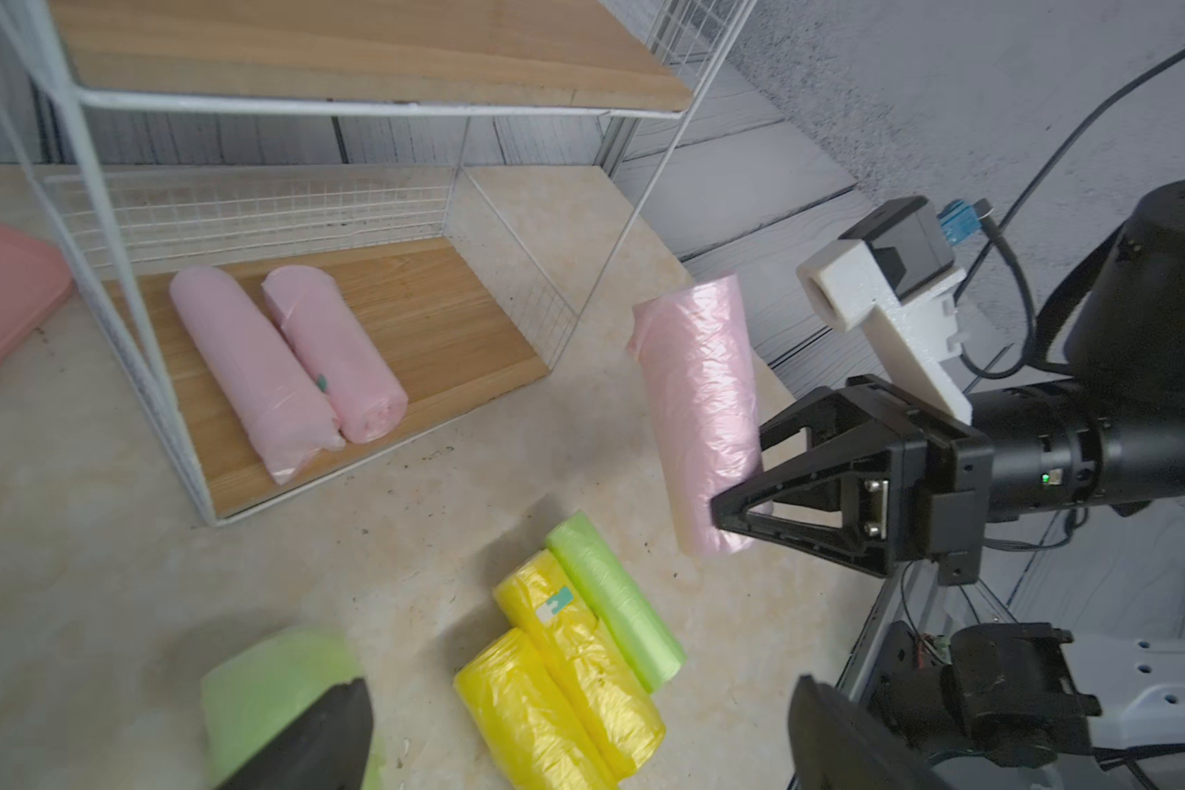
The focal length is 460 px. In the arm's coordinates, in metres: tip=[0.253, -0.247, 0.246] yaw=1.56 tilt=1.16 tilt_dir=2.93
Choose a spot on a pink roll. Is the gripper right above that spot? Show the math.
Pink roll: pixel (697, 399)
Going straight down, the gripper lands at: (395, 769)
Error right in the image: about 0.079 m
Error up in the image: about 0.125 m
Image right, in the arm's axes = (cos(yaw), sin(yaw)) = (cos(1.56), sin(1.56)) = (0.011, 1.000)
Image up, in the arm's axes = (-sin(yaw), cos(yaw)) = (-1.000, 0.011)
Move = error right * image right + error up * image up = 0.079 * (0.011, 1.000) + 0.125 * (-1.000, 0.011) = (-0.124, 0.080) m
New position = tip + move = (0.253, -0.247) + (-0.124, 0.080) = (0.129, -0.167) m
Length of the move = sqrt((-0.124)^2 + 0.080^2) = 0.148 m
Lined up (within 0.02 m)? 0.148 >= 0.02, so no
